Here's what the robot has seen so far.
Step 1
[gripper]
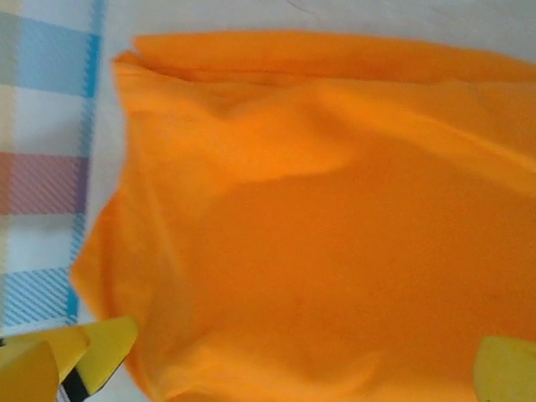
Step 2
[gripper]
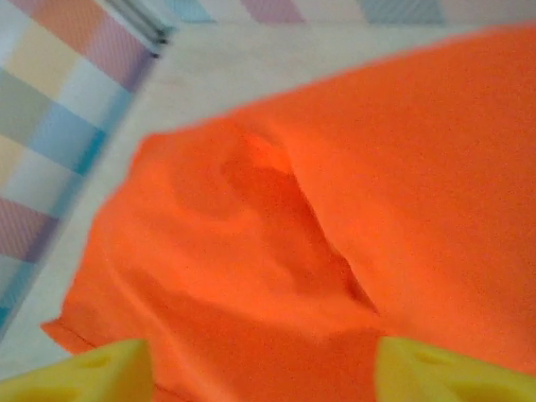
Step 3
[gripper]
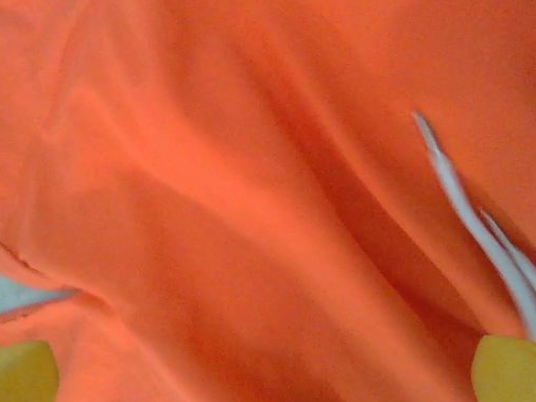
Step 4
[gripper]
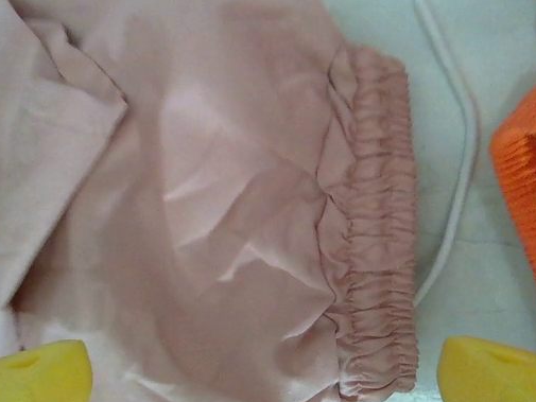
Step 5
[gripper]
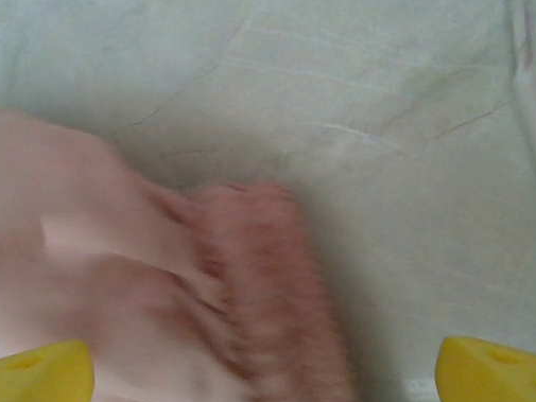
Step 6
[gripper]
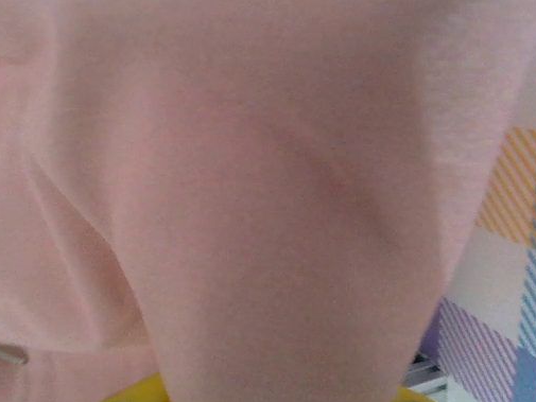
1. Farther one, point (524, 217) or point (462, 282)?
Point (462, 282)
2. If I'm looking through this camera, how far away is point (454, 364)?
Approx. 42.1 centimetres
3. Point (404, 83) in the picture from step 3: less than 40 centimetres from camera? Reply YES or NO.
YES
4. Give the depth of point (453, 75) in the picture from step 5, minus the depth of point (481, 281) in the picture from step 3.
-4.7 centimetres
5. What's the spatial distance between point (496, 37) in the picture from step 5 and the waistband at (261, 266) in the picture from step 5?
Approx. 9.0 centimetres
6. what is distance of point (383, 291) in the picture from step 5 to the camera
Approx. 13.6 centimetres
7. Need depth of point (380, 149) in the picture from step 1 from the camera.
Approx. 19.7 centimetres
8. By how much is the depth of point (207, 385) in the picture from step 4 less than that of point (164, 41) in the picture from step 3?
7.7 centimetres
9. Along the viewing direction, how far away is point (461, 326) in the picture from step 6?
Approx. 40.1 centimetres
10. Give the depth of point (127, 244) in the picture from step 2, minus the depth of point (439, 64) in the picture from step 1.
26.5 centimetres
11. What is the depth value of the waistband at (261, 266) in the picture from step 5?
Approx. 12.9 centimetres
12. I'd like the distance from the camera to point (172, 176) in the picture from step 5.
Approx. 15.7 centimetres
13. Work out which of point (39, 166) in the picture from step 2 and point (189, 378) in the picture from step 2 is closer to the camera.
Point (189, 378) in the picture from step 2
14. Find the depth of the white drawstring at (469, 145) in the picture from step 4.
Approx. 19.2 centimetres
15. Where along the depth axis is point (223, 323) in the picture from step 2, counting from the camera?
Approx. 38.6 centimetres
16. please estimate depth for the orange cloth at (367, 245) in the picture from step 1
Approx. 20.5 centimetres
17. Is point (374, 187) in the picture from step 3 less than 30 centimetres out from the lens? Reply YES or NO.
YES
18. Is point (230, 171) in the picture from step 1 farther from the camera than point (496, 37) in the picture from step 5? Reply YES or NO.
YES
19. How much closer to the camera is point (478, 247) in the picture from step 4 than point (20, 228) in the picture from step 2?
48.3 centimetres
